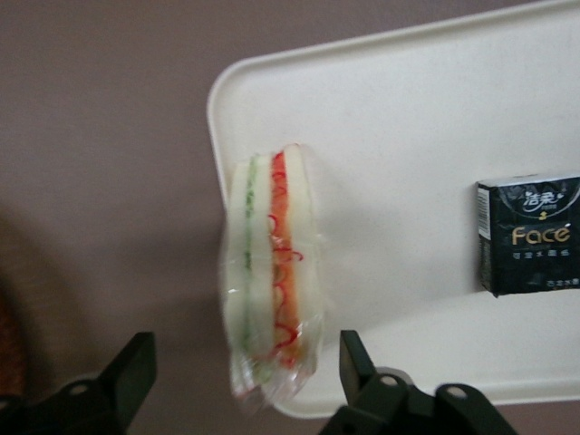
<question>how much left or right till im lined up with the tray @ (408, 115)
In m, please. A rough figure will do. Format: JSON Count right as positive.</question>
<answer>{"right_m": 0.09}</answer>
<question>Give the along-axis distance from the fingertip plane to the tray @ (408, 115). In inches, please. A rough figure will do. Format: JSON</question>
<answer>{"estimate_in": 3}</answer>
